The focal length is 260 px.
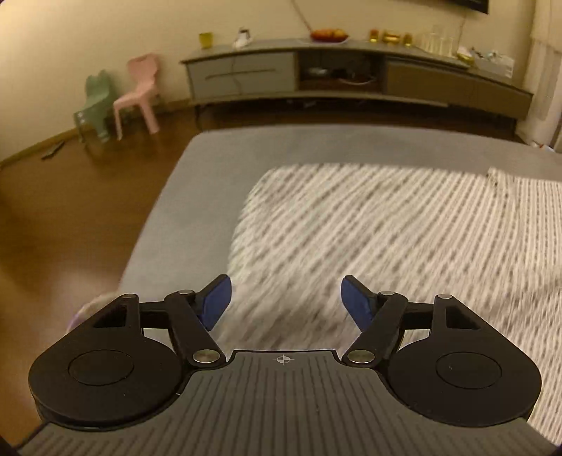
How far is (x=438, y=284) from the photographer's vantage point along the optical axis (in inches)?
9.84

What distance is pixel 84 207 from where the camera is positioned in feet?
3.76

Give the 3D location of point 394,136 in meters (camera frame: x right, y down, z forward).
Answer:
(0.204, -0.160, 0.449)

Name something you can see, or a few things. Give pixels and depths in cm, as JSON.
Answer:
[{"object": "grey bench", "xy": [217, 165], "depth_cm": 41.5}]

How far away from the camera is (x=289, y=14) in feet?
4.20

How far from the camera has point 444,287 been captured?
0.25 metres

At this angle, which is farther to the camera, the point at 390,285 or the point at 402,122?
the point at 402,122

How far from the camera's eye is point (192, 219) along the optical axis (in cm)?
33.6

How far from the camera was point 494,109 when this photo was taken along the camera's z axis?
1.21 meters

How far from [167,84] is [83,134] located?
964 millimetres

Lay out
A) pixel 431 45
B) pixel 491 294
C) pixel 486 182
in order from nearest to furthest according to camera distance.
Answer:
pixel 491 294
pixel 486 182
pixel 431 45

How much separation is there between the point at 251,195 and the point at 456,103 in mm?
1574

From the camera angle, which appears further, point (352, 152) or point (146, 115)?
point (146, 115)

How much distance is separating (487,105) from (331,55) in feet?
3.53

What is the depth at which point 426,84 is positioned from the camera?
1.21m

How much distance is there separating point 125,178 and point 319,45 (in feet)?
4.30

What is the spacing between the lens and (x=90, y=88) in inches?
59.28

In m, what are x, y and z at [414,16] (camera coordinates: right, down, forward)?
(0.834, -1.340, 1.164)
